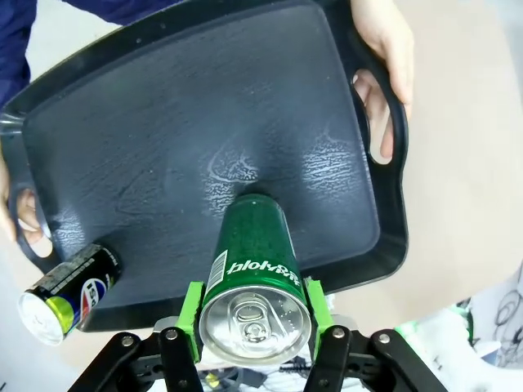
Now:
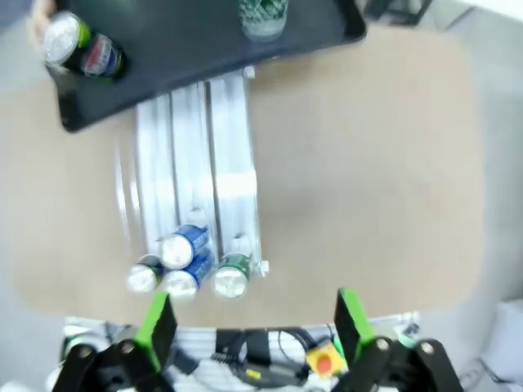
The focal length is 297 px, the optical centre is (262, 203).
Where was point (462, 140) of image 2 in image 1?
[507, 119]
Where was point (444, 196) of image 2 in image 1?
[495, 182]
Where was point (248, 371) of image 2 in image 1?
hidden
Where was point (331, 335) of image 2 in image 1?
hidden
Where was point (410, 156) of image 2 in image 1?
[462, 148]
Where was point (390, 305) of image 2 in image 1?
[451, 297]
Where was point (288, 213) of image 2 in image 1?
hidden
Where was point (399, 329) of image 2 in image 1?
[452, 302]
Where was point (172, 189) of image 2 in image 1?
hidden
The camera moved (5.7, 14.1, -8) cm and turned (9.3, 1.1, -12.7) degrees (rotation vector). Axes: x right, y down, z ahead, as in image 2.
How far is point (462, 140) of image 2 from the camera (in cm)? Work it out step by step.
In image 1: (507, 119)
Lens distortion: too large to triangulate
Depth by eye ≈ 50.3 cm
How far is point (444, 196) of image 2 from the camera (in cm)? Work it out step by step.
In image 1: (495, 182)
Lens distortion: too large to triangulate
Depth by eye ≈ 51.7 cm
